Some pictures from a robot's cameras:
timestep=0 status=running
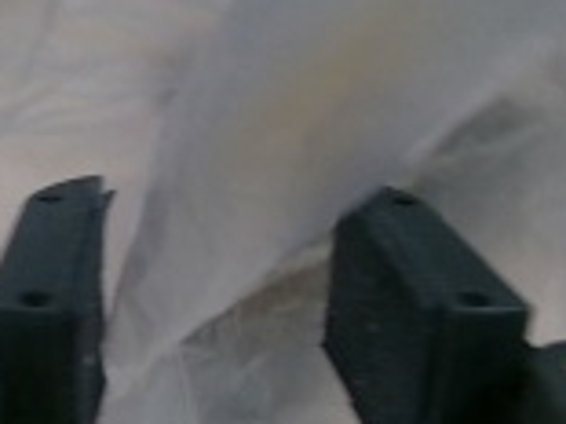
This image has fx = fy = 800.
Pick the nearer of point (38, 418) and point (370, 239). Point (38, 418).
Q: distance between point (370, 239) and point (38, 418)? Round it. About 5 centimetres.
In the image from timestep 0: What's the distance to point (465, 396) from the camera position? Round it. About 8 centimetres.
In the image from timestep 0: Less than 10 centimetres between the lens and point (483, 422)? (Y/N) Y.
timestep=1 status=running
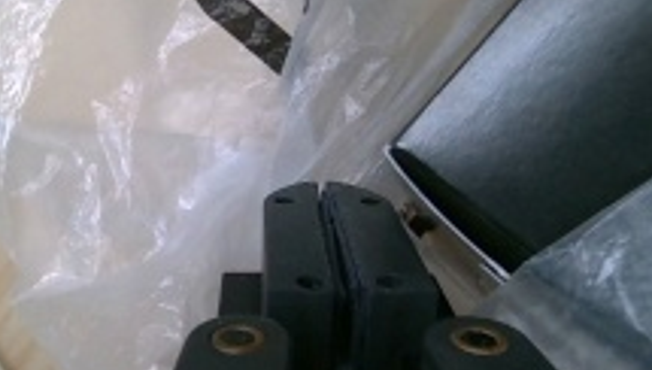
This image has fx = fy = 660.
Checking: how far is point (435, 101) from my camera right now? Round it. About 13 centimetres.
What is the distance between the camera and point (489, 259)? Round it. About 12 centimetres.
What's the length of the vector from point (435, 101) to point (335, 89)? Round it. About 2 centimetres.
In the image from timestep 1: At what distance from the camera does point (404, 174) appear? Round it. About 13 centimetres.
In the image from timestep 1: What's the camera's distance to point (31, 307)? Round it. About 15 centimetres.
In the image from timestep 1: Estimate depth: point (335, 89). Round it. About 14 centimetres.
